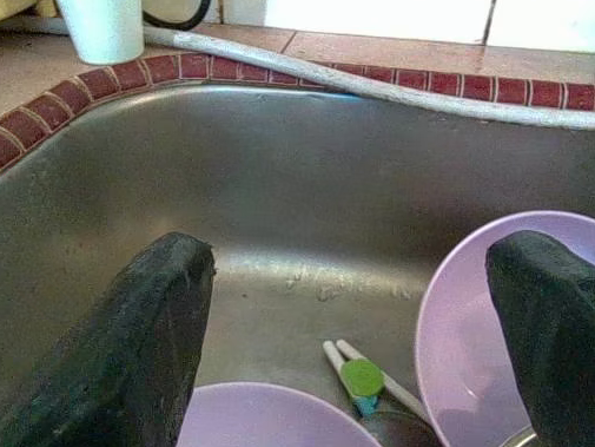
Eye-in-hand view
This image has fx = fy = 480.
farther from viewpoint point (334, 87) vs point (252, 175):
point (252, 175)
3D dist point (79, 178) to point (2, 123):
1.9 in
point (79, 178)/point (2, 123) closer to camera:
point (2, 123)
